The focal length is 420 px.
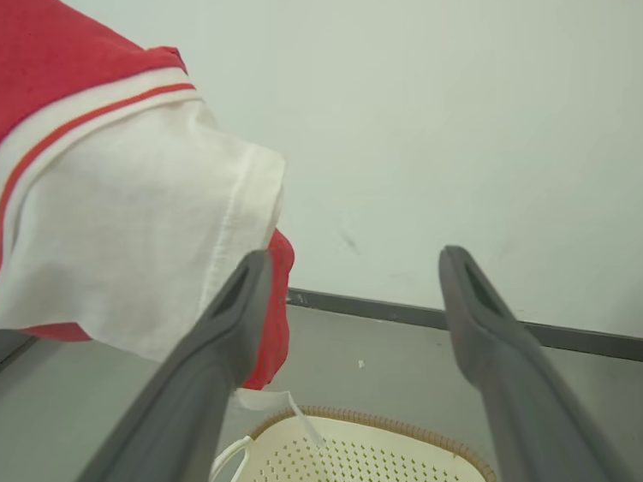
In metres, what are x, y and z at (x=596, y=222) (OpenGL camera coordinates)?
(0.329, 0.023, -0.497)

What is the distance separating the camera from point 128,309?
0.16 m

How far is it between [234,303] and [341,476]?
20.73 inches

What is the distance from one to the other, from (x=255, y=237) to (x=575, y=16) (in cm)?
41.8

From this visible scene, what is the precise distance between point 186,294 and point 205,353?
0.263 ft

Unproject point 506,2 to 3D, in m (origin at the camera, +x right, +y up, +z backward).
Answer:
(0.183, 0.236, -0.413)

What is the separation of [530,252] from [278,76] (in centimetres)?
42.0

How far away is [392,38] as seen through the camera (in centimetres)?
48.9

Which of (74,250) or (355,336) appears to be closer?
(74,250)

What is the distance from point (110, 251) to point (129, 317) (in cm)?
2.8

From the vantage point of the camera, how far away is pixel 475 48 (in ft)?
1.48

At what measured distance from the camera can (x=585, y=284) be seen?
0.55 m

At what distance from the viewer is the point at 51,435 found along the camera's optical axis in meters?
0.74

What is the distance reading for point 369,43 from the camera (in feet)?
1.66

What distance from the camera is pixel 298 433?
1.667 feet

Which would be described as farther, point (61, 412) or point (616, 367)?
point (61, 412)

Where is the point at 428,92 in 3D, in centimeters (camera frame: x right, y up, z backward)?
(12.9, 17.7, -50.5)

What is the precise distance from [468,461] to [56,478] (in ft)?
2.10

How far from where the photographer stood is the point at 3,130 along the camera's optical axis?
137 millimetres

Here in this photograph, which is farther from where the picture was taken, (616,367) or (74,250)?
(616,367)

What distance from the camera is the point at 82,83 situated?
0.14 metres

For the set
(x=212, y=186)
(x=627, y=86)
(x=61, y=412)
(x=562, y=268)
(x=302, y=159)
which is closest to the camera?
(x=212, y=186)

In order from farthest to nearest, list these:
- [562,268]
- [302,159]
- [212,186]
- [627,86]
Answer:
[302,159]
[562,268]
[627,86]
[212,186]
